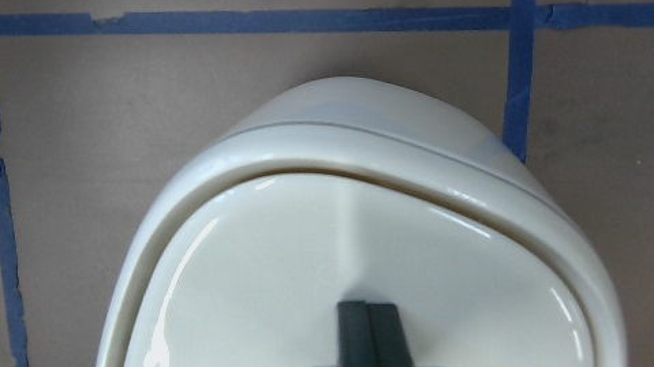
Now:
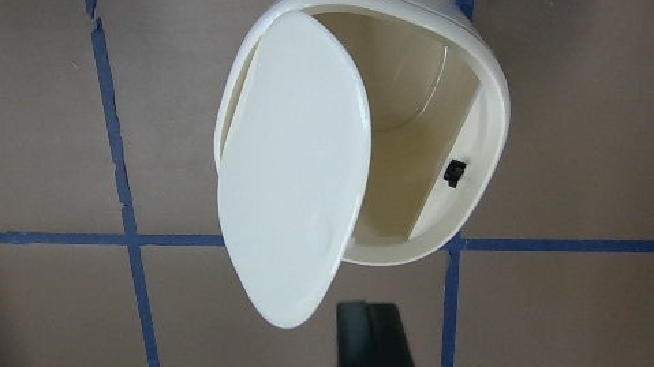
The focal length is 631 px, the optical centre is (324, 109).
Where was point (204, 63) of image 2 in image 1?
hidden
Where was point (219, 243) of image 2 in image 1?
out of view
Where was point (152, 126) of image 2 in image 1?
[68, 308]
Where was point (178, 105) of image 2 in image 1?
[104, 282]
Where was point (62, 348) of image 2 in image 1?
out of view
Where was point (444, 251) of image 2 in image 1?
out of view
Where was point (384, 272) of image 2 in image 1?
out of view
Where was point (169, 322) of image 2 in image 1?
out of view
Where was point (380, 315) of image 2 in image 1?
on the gripper
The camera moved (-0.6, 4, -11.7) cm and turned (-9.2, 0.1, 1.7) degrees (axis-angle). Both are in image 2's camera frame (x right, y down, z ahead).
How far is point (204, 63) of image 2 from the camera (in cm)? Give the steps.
Same point in image 1: hidden, so can't triangulate
Depth ≈ 42.3 cm
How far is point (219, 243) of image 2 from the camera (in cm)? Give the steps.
Same point in image 1: out of view, so can't triangulate
Depth ≈ 47.7 cm
